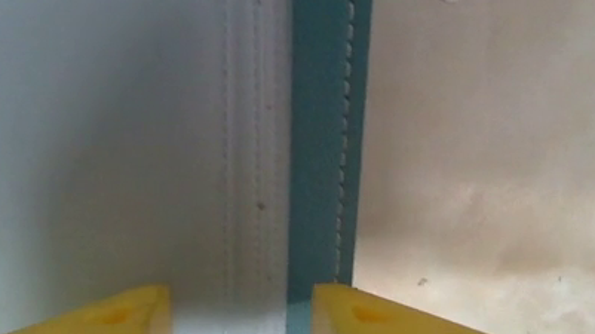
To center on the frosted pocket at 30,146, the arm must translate left.
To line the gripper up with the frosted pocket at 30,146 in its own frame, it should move 1.2 inches left and 1.1 inches up.
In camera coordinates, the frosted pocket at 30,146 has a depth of 3.4 inches.
